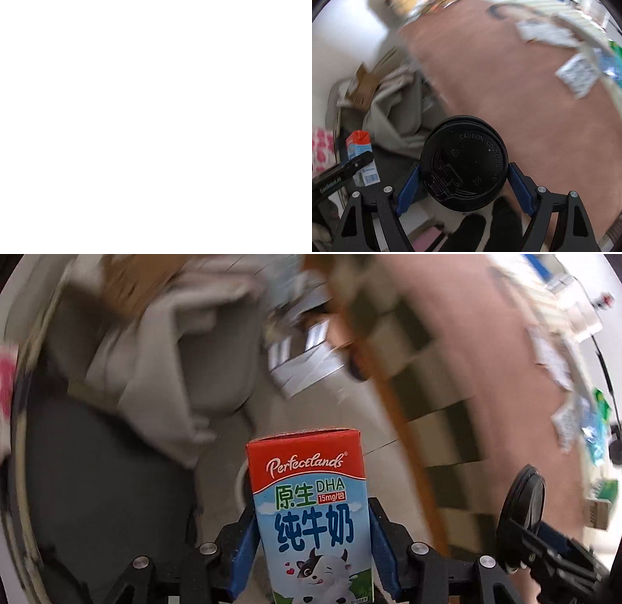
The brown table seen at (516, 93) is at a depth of 6.8 inches.
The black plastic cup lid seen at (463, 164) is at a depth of 4.0 inches.
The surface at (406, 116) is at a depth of 22.0 inches.
